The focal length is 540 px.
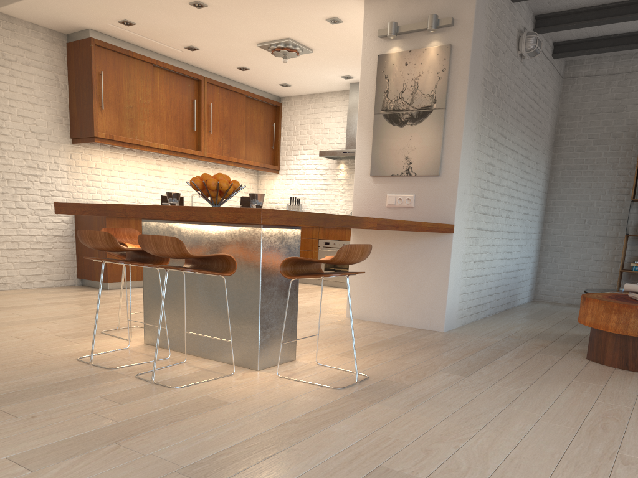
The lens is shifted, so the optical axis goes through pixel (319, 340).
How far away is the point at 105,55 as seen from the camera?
603 cm

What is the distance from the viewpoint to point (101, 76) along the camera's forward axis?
6027 millimetres

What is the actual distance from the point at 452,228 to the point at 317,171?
14.4 ft

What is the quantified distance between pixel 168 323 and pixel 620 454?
2658 mm

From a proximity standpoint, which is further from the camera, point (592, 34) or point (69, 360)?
point (592, 34)

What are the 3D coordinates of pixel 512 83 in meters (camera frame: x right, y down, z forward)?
(1.86, -2.47, 5.22)

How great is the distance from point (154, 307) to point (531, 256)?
202 inches

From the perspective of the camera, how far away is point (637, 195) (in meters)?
6.60

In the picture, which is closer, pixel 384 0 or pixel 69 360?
pixel 69 360

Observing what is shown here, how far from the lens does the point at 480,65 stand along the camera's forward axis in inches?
175

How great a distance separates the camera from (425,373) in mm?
3311

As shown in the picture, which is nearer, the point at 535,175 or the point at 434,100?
the point at 434,100

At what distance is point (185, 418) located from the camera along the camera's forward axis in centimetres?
237

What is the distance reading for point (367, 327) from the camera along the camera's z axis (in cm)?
476

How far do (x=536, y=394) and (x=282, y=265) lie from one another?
1564 mm

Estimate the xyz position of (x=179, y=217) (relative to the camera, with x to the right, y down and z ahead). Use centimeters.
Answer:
(-72, -63, 280)

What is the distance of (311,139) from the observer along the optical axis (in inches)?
329

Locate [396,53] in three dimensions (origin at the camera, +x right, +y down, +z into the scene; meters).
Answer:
(0.65, -2.41, 4.57)

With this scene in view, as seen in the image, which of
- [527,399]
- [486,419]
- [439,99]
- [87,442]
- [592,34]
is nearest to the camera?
[87,442]

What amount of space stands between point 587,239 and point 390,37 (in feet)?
13.0

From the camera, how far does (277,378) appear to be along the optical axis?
10.0 feet

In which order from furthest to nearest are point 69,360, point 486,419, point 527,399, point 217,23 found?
point 217,23, point 69,360, point 527,399, point 486,419

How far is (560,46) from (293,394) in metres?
5.81
